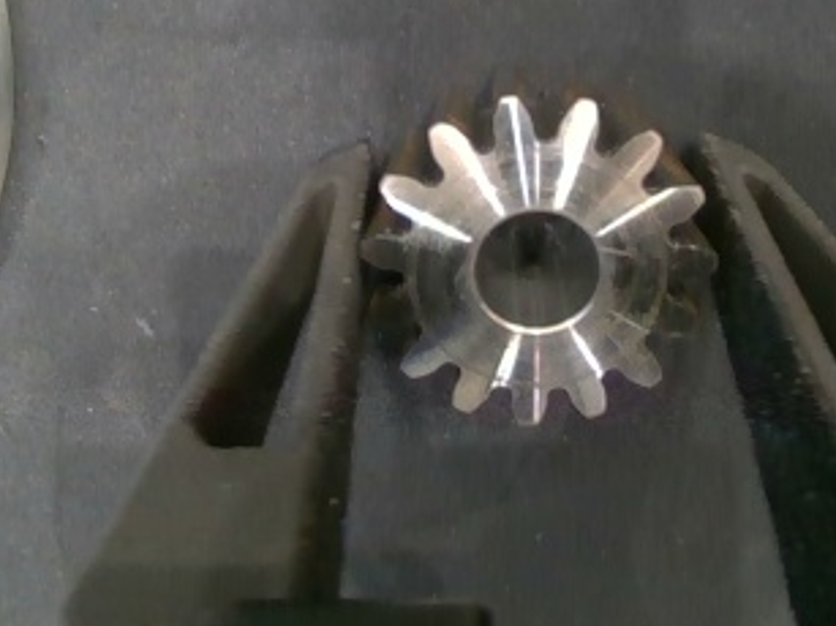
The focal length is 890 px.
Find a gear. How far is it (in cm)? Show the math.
Pixel: (537, 257)
Edges: (462, 409), (598, 109)
Size in pixels = sqrt((598 - 462)^2 + (409 - 109)^2) = 329 px
Real size: about 4.1 cm
Depth = focal length * real size / size in pixels = 890 * 4.1 / 329 = 11.1 cm
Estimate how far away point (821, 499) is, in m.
0.078
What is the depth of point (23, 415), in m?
0.142
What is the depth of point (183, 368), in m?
0.138
